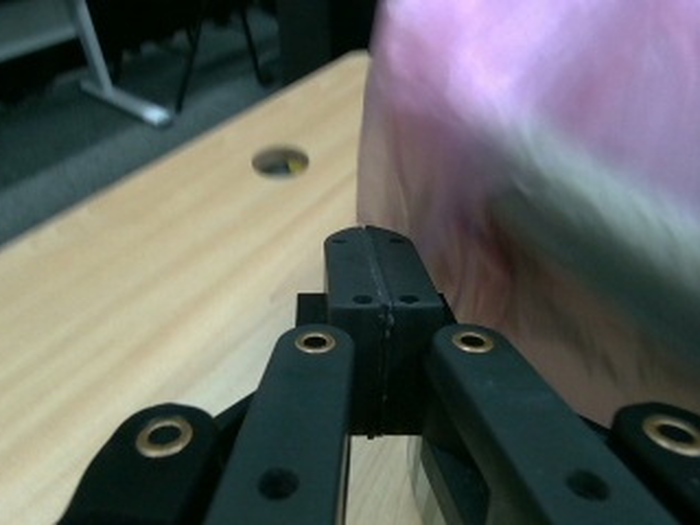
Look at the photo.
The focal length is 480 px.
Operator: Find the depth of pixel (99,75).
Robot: 170.9cm
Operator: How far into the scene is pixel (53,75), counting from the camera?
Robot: 177.7cm
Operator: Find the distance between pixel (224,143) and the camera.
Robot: 42.9cm
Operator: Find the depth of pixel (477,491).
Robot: 7.1cm
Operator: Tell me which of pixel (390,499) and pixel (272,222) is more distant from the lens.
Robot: pixel (272,222)
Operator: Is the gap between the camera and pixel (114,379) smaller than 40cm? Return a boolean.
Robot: true
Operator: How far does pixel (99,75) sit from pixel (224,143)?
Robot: 163.3cm
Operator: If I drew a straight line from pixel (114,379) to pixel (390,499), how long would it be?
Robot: 15.8cm
